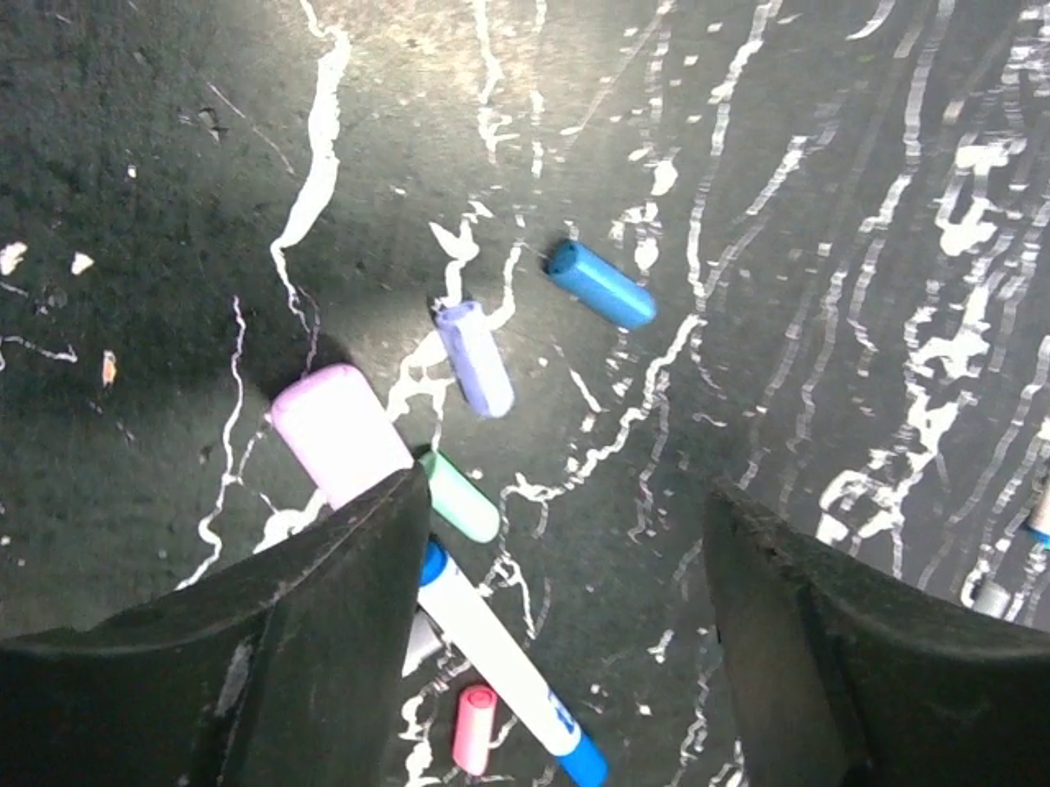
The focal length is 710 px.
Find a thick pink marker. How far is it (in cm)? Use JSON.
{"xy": [330, 418], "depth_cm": 16.8}
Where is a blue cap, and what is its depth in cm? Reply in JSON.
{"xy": [586, 758], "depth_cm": 27.3}
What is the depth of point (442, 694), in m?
0.245
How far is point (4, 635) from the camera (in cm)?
17.3
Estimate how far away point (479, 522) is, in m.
0.209
